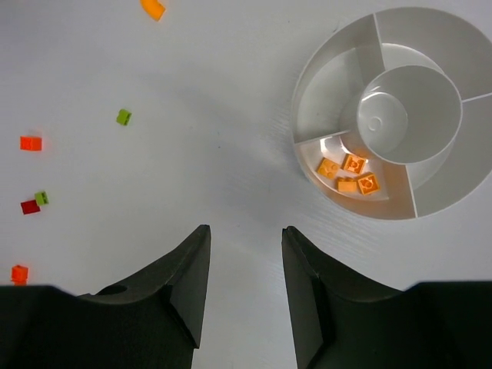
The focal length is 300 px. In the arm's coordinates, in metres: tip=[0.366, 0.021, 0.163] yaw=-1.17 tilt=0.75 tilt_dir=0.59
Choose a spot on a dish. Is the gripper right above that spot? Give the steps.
Dish: at (332, 73)
Going straight down, the gripper lands at: (277, 187)
Gap right in the image ~ 0.052 m
Gap up in the image ~ 0.109 m
Image right, in the arm's axes = (cos(yaw), sin(yaw)) = (cos(-1.17), sin(-1.17)) = (0.390, -0.921)
Image up, in the arm's axes = (-sin(yaw), cos(yaw)) = (0.921, 0.390)
Move = gap right * image right + gap up * image up = 0.052 * (0.390, -0.921) + 0.109 * (0.921, 0.390) = (0.121, -0.005) m
New position = tip + move = (0.366, 0.021) + (0.121, -0.005) = (0.487, 0.016) m
Length of the move = sqrt(0.121**2 + (-0.005)**2) = 0.121 m
Lined up (within 0.02 m)? 0.121 >= 0.02, so no
